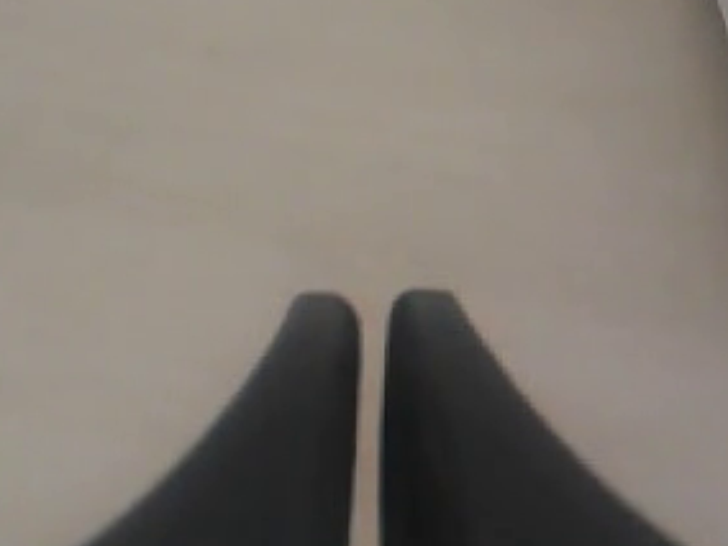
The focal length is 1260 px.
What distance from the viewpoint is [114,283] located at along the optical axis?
40.2 cm

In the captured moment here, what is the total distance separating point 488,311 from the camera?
1.346 ft

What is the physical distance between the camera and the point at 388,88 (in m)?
0.507

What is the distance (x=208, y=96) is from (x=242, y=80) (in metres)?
0.017

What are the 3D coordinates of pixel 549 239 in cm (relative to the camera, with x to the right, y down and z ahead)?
(6.5, -1.2, 44.3)

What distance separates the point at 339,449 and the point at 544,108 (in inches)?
16.94

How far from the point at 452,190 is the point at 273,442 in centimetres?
37.4

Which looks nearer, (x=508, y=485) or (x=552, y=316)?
(x=508, y=485)

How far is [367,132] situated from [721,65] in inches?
6.93

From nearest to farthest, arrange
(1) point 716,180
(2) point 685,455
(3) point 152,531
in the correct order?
(3) point 152,531 < (2) point 685,455 < (1) point 716,180

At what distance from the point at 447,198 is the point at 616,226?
0.061m

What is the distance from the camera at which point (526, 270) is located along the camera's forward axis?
1.404ft

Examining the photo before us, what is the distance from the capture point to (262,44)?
0.522m

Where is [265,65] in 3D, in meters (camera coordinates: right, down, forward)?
(-0.041, -0.084, 0.510)

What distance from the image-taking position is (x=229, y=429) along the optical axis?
0.293 feet

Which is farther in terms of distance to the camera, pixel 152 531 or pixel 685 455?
pixel 685 455

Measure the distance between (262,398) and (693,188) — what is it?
1.323ft

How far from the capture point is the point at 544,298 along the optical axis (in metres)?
0.417

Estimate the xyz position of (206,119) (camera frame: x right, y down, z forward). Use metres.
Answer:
(-0.060, -0.058, 0.476)

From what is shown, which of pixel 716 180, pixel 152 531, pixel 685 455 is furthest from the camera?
pixel 716 180

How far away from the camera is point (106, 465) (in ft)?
1.145

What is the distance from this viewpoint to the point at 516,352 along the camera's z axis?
15.62 inches
